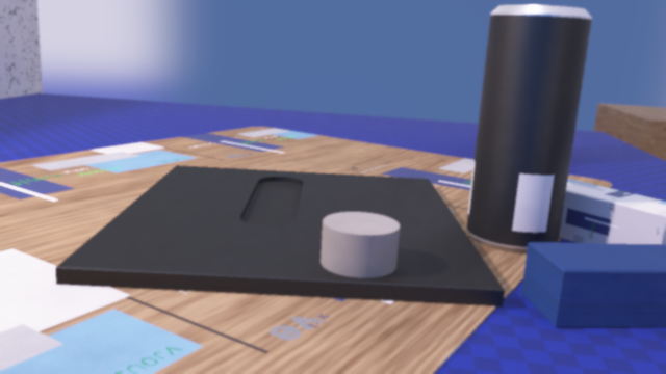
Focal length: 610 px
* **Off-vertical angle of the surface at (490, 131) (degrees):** 0
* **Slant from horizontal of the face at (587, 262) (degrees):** 0
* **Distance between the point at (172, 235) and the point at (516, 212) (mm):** 185
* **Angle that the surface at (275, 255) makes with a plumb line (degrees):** 90
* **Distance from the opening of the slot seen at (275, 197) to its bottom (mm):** 4
